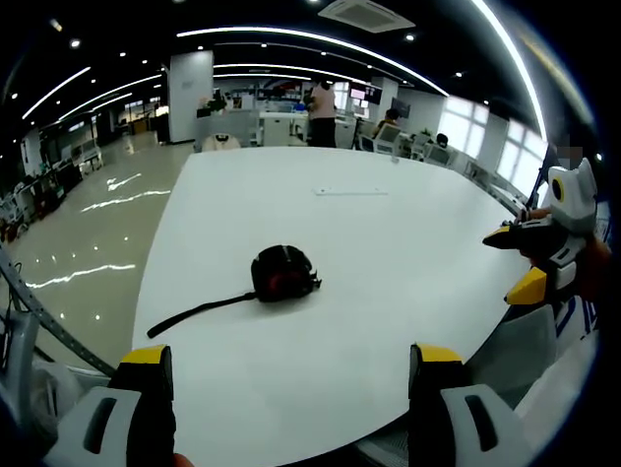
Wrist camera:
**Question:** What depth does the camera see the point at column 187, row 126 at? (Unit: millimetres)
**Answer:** Somewhere near 4085 millimetres.

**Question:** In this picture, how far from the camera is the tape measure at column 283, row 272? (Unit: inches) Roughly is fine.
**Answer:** Roughly 11 inches from the viewpoint.

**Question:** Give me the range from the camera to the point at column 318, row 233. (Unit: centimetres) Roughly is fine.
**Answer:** The point at column 318, row 233 sits about 47 centimetres away.

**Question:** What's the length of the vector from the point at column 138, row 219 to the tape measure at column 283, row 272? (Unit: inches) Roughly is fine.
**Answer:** About 92 inches, straight-line.

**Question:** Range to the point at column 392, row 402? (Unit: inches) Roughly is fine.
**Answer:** The point at column 392, row 402 sits about 8 inches away.

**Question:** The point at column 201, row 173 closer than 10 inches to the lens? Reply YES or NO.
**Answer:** NO.

